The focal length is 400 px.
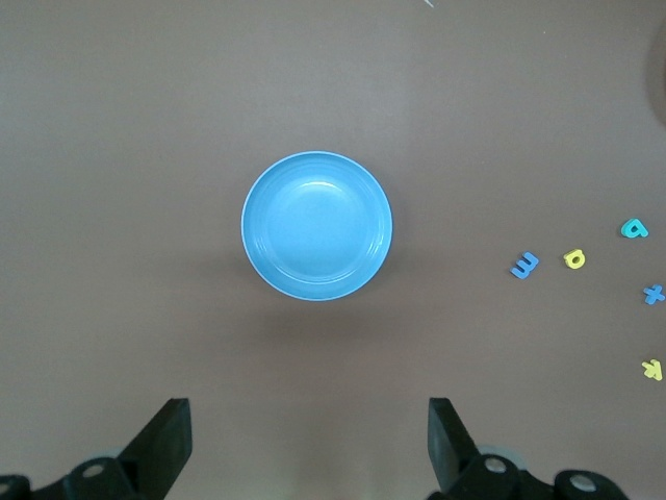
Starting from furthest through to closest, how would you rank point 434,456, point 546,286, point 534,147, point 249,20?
point 546,286 → point 534,147 → point 249,20 → point 434,456

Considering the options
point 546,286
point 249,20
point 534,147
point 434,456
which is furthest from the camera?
point 546,286

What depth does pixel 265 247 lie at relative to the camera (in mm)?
543

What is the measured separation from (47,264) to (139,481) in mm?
560

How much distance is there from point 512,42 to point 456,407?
517mm

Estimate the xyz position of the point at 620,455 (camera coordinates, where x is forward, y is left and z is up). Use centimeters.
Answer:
(63.8, -45.3, -32.0)

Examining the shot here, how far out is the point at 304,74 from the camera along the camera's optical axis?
51.2 cm

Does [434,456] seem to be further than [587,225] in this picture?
No

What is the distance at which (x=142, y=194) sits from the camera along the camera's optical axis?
537mm

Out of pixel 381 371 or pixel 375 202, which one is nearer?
pixel 375 202

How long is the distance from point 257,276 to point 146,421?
0.940ft

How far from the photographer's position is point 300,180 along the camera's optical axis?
21.00 inches

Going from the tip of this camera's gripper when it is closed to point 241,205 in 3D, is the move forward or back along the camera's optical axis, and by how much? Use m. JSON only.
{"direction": "forward", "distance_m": 0.380}

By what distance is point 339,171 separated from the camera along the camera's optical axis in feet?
1.735

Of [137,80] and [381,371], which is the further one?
[381,371]

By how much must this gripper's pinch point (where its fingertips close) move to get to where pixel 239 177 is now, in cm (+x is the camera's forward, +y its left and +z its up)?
(37.2, 11.8, 16.5)

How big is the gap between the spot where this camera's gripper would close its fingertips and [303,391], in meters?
0.461

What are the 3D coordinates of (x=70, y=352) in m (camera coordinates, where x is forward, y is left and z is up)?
(0.580, 0.386, -0.142)

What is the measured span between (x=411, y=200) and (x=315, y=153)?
0.474ft

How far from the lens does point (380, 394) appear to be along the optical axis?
1.986 ft

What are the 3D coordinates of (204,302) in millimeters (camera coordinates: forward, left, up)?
(570, 186, -68)

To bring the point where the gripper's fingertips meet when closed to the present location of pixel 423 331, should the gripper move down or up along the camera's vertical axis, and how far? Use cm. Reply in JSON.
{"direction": "down", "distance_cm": 5.0}

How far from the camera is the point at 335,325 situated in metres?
0.582

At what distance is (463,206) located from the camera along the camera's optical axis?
21.73 inches

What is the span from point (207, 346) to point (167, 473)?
1.560ft

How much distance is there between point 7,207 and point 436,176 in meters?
0.577

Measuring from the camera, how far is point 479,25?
506 mm
